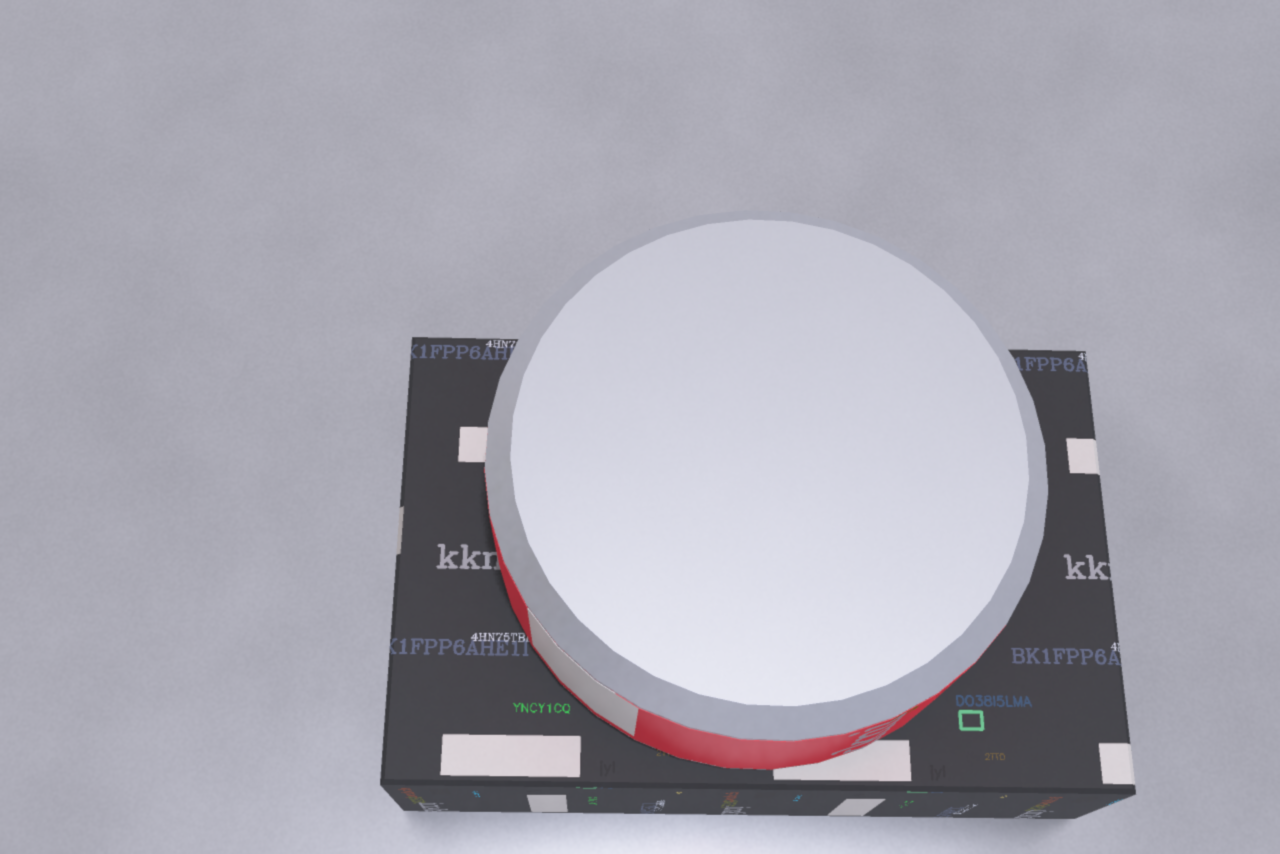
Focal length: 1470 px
The can at 762,487 nearer to the lens than pixel 378,662?
(A) Yes
(B) No

A

Pixel 592,806 nearer to the lens than pixel 721,475?
(A) Yes
(B) No

B

Pixel 703,464 nearer to the lens than pixel 1208,590?
(A) Yes
(B) No

A

Estimate the real-world distance between the can at 762,487 and pixel 378,662.
(A) 60 mm
(B) 95 mm
(C) 238 mm
(D) 150 mm

B

How far off is pixel 434,364 from whoever took this picture?
(A) 260 mm
(B) 470 mm
(C) 79 mm
(D) 144 mm

A

Depth of pixel 588,282 from the viewer?
(A) 228 mm
(B) 445 mm

A

